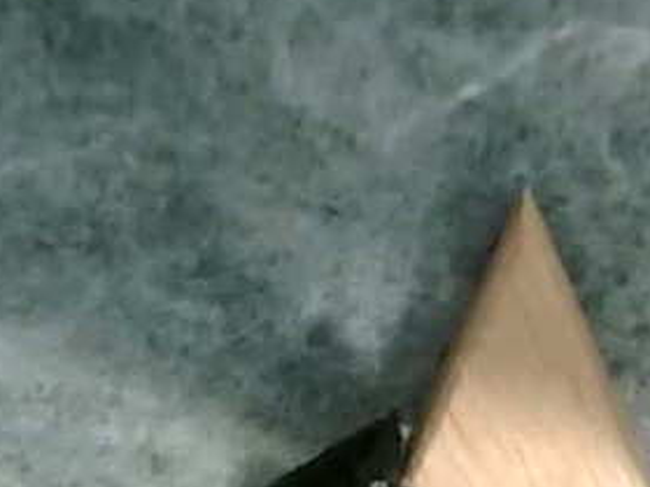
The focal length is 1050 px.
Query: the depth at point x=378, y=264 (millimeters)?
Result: About 115 mm from the camera.
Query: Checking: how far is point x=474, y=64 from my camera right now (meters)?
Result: Roughly 0.105 m.
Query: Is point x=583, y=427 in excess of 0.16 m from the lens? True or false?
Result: False
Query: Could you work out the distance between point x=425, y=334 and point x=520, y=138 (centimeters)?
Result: Roughly 2.5 cm in a straight line.
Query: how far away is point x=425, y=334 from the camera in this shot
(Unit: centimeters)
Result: Roughly 11.7 cm.
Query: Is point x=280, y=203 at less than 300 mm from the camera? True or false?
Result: True
